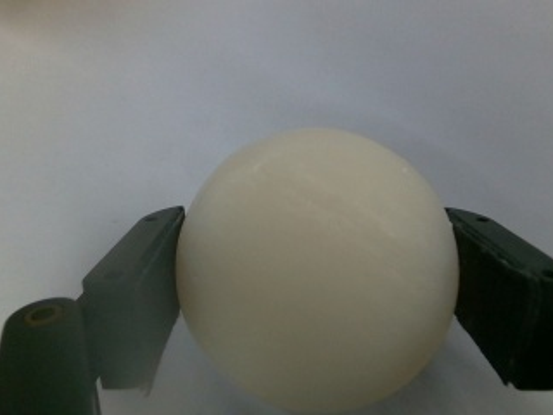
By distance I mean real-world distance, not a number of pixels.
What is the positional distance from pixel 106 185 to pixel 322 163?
0.291ft

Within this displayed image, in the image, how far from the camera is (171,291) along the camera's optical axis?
84mm

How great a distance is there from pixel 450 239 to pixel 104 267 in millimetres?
70

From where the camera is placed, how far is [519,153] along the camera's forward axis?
0.123 meters

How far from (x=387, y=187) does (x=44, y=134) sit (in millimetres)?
126

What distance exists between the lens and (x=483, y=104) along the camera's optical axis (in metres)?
0.127

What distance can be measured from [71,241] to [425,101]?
5.16 inches

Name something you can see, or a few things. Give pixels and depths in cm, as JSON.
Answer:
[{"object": "cream ball", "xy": [315, 267], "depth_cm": 7.2}]

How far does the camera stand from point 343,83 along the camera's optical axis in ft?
0.431

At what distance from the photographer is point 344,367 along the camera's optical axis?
0.237 ft

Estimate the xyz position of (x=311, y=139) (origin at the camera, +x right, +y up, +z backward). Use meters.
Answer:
(0.007, 0.014, -0.079)

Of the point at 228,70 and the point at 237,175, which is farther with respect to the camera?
the point at 228,70

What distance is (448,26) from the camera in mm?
132

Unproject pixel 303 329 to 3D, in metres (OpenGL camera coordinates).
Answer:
(0.005, -0.024, -0.072)

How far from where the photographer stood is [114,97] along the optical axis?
0.137 metres

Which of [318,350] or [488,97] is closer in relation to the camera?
[318,350]

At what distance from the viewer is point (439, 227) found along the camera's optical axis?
3.06 inches
